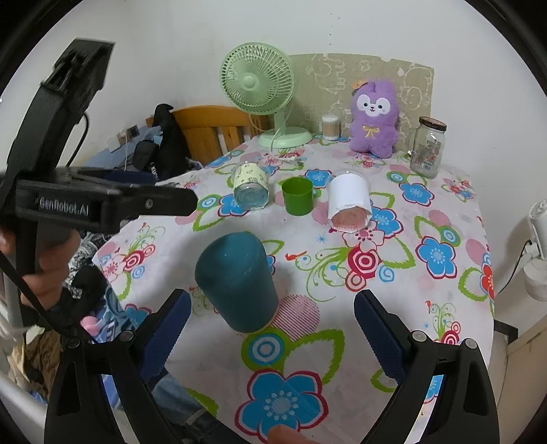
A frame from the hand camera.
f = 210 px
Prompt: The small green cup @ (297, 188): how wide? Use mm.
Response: My estimate is 47mm.

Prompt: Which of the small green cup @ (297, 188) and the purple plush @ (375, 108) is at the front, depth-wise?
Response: The small green cup.

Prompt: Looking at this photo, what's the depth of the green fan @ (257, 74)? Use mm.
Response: Approximately 411mm.

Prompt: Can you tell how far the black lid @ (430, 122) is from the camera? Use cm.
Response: It's about 31.7cm away.

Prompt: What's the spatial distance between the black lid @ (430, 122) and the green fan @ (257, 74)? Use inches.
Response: Estimated: 16.6in.

